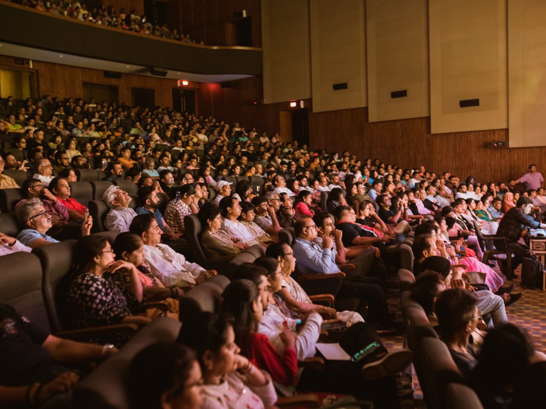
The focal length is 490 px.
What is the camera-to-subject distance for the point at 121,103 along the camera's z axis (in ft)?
42.2

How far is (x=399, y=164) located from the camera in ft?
40.3

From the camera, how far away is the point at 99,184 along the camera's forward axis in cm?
456

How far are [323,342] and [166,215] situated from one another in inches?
94.2

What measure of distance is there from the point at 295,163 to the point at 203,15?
7.56 m

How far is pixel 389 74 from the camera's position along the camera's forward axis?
39.5ft

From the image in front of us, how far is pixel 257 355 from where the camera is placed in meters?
1.69

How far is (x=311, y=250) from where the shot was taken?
3190 mm

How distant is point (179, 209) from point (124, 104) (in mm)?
8252

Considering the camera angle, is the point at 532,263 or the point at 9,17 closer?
the point at 532,263

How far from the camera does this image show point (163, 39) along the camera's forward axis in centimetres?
1190

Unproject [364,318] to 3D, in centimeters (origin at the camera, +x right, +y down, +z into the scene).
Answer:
(62, 77, 332)

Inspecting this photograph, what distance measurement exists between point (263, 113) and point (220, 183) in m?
8.82

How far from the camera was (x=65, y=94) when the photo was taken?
11.8 meters

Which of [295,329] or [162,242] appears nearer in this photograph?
[295,329]

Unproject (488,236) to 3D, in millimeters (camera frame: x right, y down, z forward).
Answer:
(2459, 364, 5627)

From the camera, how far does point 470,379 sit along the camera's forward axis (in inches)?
60.9

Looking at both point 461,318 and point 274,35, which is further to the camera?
point 274,35

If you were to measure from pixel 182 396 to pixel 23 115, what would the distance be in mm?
8363

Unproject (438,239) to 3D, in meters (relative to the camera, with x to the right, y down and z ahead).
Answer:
(1.19, 0.25, 3.54)

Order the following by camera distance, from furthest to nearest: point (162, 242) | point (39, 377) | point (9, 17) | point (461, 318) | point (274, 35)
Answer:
1. point (274, 35)
2. point (9, 17)
3. point (162, 242)
4. point (461, 318)
5. point (39, 377)

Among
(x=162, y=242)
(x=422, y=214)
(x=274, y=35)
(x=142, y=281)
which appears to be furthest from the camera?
(x=274, y=35)

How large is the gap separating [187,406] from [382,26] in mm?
12272
